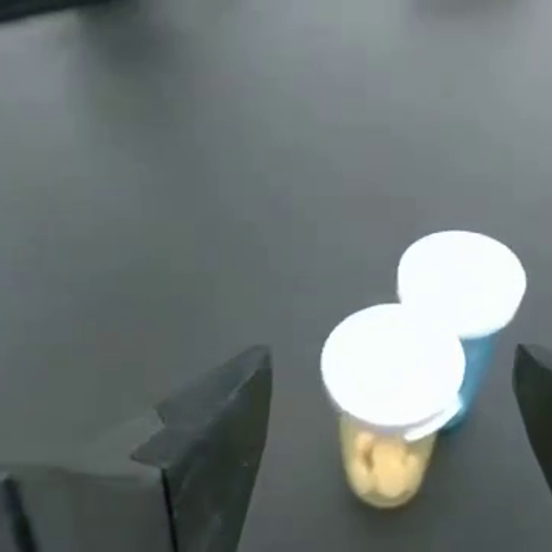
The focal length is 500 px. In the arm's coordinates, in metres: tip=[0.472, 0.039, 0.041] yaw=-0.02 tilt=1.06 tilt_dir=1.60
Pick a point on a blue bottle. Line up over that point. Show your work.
Blue bottle: at (465, 308)
Where the gripper would land: (391, 363)
Gap right in the image ≈ 0.017 m
Gap up in the image ≈ 0.007 m
Image right, in the arm's axes = (cos(yaw), sin(yaw)) = (cos(-0.02), sin(-0.02)) = (1.000, -0.020)
Image up, in the arm's axes = (-sin(yaw), cos(yaw)) = (0.020, 1.000)
Move = gap right × image right + gap up × image up = 0.017 × (1.000, -0.020) + 0.007 × (0.020, 1.000) = (0.017, 0.007) m
Target = tip + move = (0.472, 0.039) + (0.017, 0.007) = (0.489, 0.046) m
Length of the move = √(0.017² + 0.007²) = 0.018 m
Lined up before the move (within 0.02 m)? 0.018 < 0.02, so yes
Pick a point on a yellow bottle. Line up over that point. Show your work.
Yellow bottle: at (388, 402)
Where the gripper would land: (391, 363)
Gap right in the image ≈ -0.001 m
Gap up in the image ≈ -0.013 m
Image right, in the arm's axes = (cos(yaw), sin(yaw)) = (cos(-0.02), sin(-0.02)) = (1.000, -0.020)
Image up, in the arm's axes = (-sin(yaw), cos(yaw)) = (0.020, 1.000)
Move = gap right × image right + gap up × image up = -0.001 × (1.000, -0.020) + (-0.013) × (0.020, 1.000) = (-0.001, -0.013) m
Target = tip + move = (0.472, 0.039) + (-0.001, -0.013) = (0.471, 0.026) m
Length of the move = √((-0.001)² + (-0.013)²) = 0.013 m
Lined up before the move (within 0.02 m)? 0.013 < 0.02, so yes
